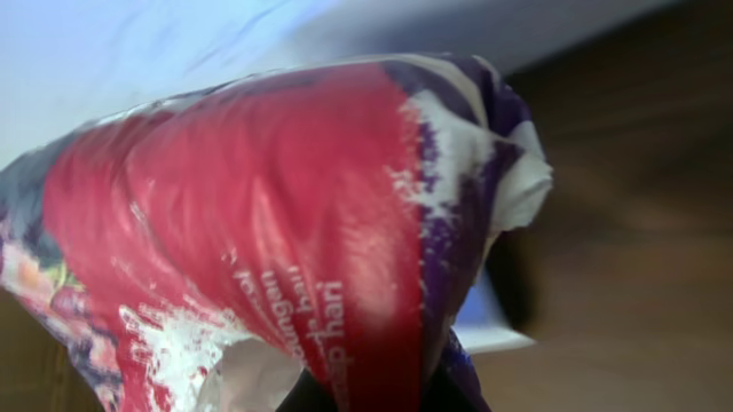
- In three-dimensional space, how far apart are the surface at <624, 229> and the surface at <283, 20>?
- 0.202 m.
- In three-dimensional space, how far apart are the surface at <515, 84> and the surface at <593, 370>?
- 0.170 m.
- In three-dimensional space, how far apart are the surface at <459, 220> and the surface at <118, 203>?
- 0.082 m.
